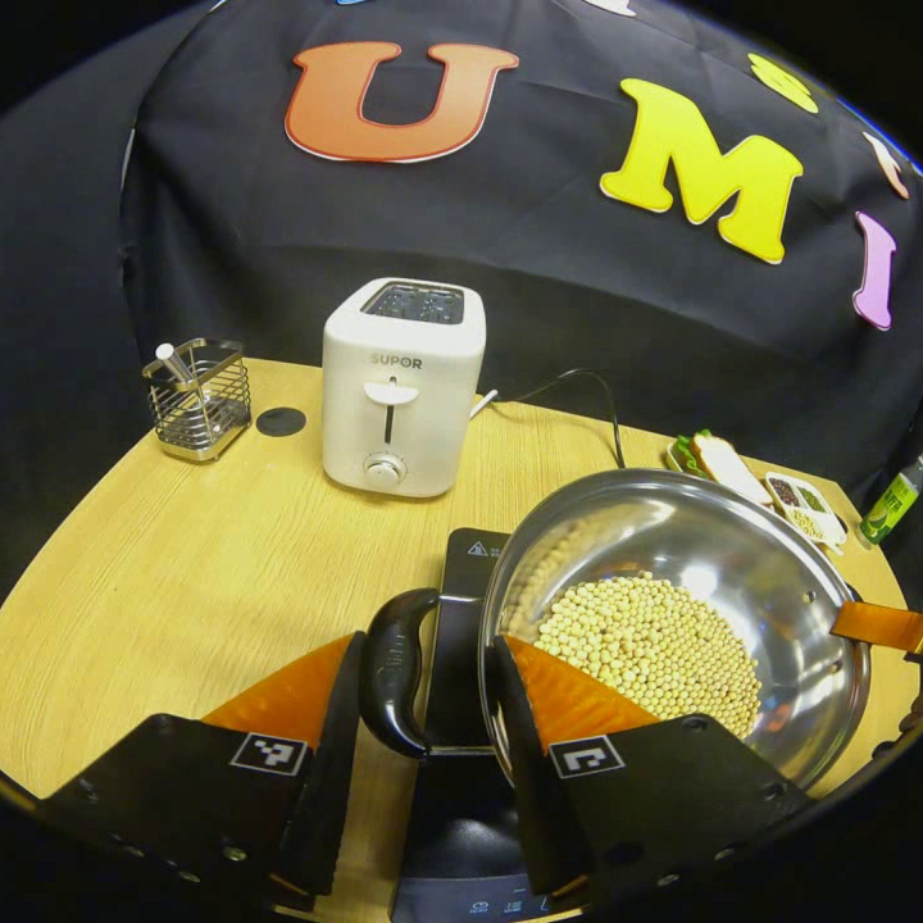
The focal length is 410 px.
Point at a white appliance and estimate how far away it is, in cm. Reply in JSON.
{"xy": [403, 341], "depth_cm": 25.9}
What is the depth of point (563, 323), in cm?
52.0
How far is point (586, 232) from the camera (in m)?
0.437
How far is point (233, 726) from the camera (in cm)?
7.3
